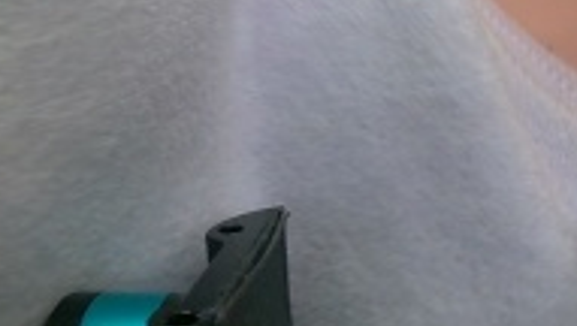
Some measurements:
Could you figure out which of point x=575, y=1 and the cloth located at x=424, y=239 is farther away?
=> Point x=575, y=1, I'd say.
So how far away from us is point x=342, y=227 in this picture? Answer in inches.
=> 4.2 in or so.
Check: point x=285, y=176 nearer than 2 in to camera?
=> No
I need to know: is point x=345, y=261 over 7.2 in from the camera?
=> No
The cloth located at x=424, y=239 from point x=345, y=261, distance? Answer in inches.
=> Around 0.5 in.
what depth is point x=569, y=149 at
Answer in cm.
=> 12.6 cm from the camera.
